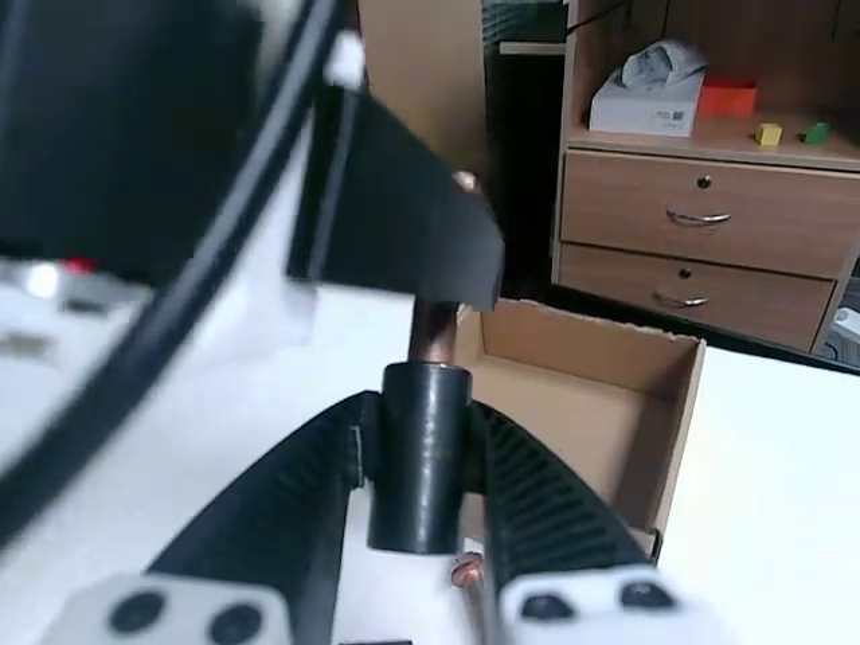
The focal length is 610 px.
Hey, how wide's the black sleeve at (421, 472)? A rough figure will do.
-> 2 cm
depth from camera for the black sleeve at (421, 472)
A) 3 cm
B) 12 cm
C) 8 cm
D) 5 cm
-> B
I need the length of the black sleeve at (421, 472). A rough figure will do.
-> 4 cm
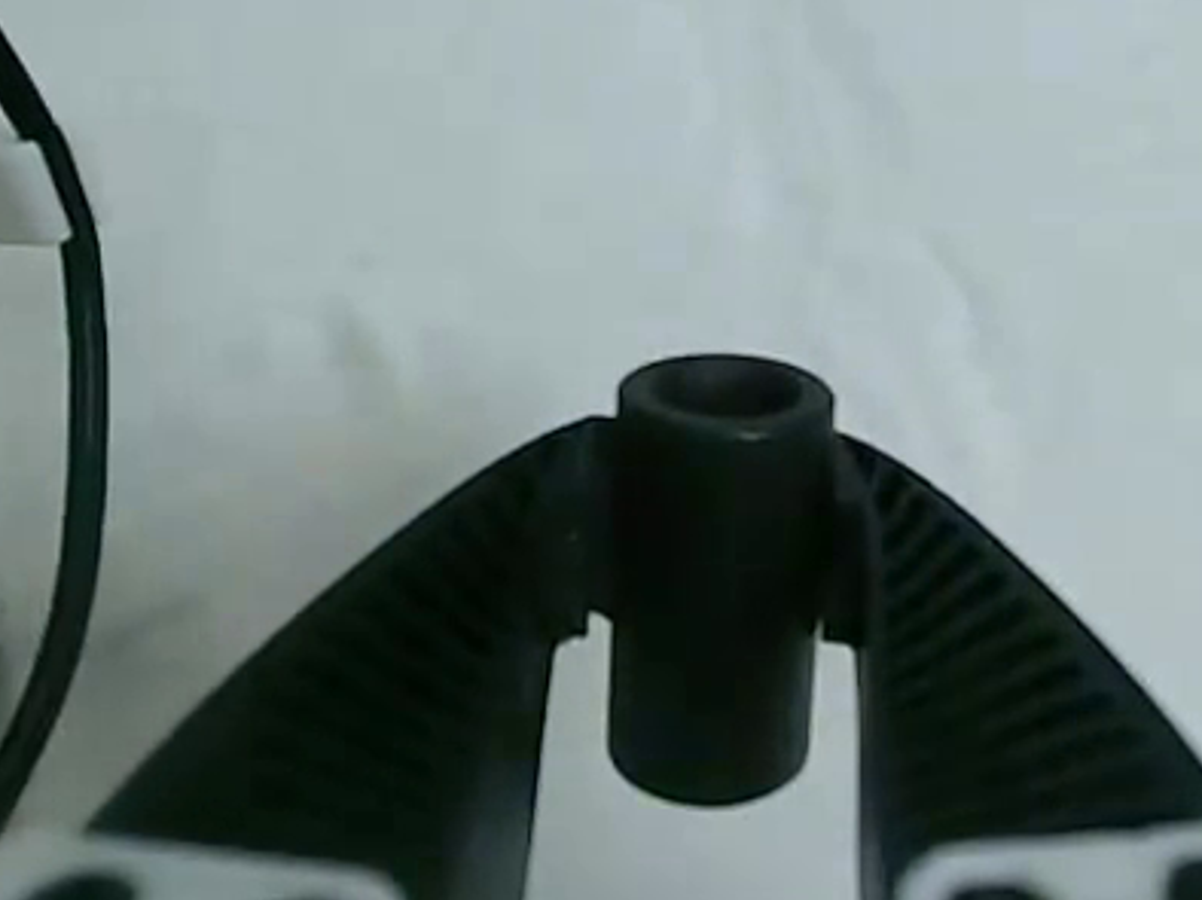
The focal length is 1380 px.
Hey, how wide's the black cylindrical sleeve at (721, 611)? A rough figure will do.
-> 2 cm
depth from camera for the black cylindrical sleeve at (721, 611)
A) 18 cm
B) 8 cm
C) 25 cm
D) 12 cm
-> D
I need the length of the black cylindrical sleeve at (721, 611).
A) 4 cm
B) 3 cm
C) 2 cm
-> A
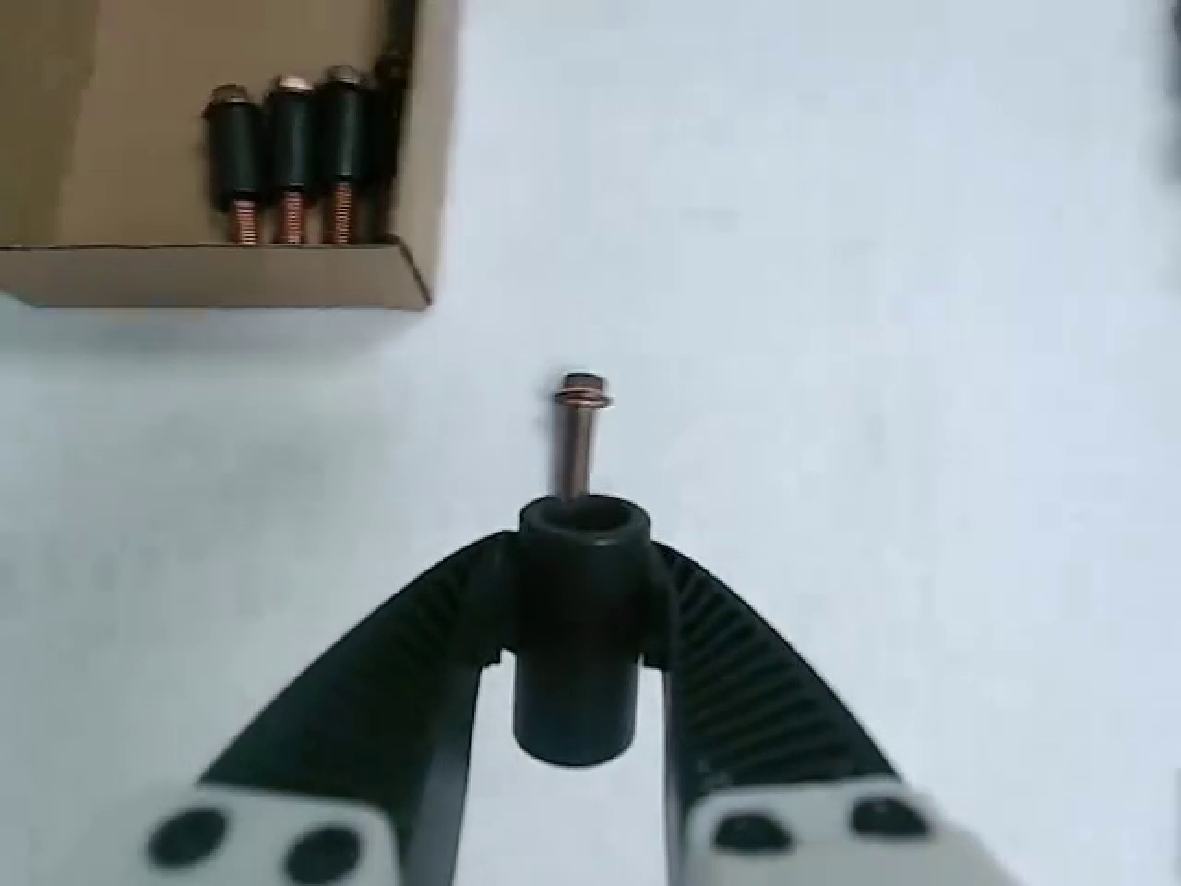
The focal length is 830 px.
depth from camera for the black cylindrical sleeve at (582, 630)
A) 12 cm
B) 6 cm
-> A
